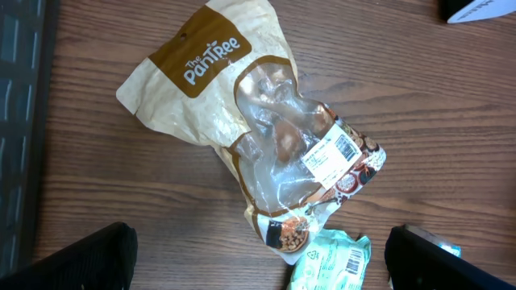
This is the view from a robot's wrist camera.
the white barcode label located at (332, 156) span across ... 47 millimetres.
proximity winner the white barcode label located at (332, 156) vs the snack bag located at (208, 92) ... The snack bag.
the little green packet camera range ... 258 millimetres.
